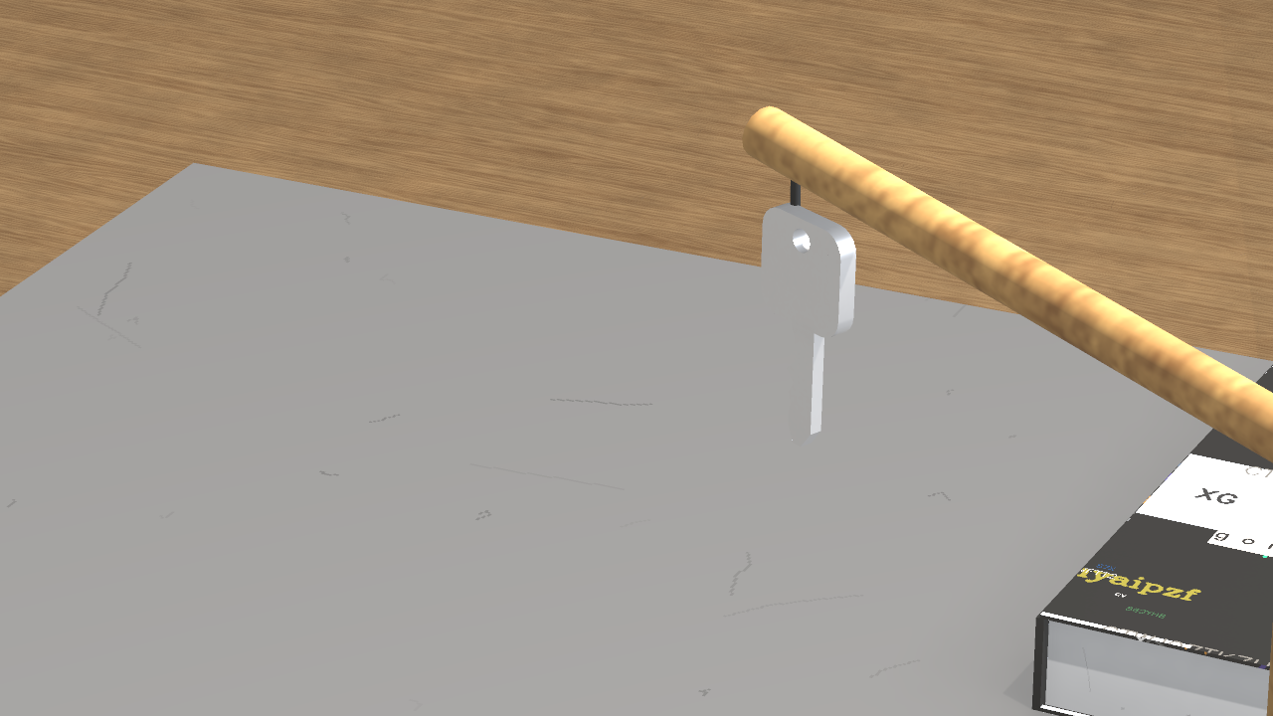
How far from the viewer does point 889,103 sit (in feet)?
12.74

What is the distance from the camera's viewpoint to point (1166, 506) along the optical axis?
1.19 meters

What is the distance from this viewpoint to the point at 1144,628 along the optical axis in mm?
1130

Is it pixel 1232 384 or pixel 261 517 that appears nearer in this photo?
pixel 1232 384

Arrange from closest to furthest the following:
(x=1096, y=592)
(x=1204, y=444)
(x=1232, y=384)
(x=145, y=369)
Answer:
(x=1232, y=384)
(x=1096, y=592)
(x=1204, y=444)
(x=145, y=369)

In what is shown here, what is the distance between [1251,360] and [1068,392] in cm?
5.5

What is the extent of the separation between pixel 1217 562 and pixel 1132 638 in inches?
1.74

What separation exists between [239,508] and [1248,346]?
2.28 meters

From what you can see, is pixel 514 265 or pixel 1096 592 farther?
pixel 514 265

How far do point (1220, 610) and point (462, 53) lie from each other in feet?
9.42

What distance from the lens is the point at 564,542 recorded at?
48.25 inches

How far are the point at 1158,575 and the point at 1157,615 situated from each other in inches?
0.80

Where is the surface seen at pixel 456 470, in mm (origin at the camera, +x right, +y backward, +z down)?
(-46, -1262, 29)

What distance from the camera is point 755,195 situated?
3711 mm

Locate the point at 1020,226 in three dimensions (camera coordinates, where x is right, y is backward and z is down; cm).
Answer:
(28.5, -365.9, -9.8)

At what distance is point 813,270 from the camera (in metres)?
0.78

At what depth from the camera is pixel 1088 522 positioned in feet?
4.06

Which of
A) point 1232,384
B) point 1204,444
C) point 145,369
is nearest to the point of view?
point 1232,384

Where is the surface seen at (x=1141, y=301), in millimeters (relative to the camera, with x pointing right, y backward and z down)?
(361, -3533, -40)

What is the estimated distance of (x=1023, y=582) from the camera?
47.52 inches

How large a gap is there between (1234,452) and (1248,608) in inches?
3.29

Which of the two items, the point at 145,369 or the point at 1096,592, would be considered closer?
the point at 1096,592

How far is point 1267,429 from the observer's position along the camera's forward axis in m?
0.71
